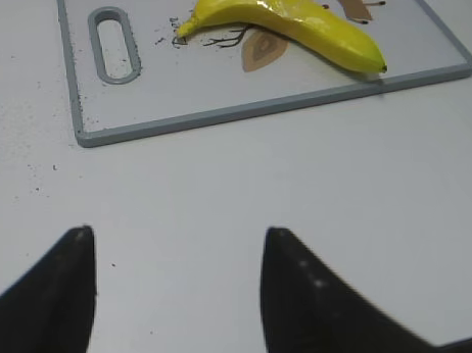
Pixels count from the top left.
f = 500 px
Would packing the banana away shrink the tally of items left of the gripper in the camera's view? no
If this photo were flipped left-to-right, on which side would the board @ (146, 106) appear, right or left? right
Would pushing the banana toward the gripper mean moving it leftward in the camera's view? yes
